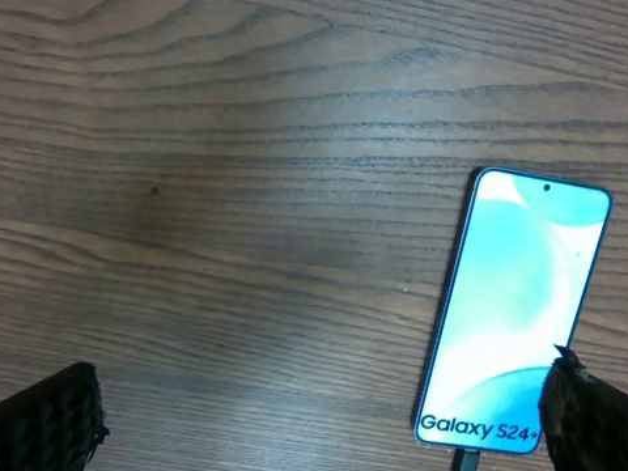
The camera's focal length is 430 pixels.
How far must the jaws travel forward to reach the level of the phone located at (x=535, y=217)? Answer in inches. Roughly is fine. ~5 in
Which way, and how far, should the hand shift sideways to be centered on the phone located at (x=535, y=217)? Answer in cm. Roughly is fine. right by 12 cm
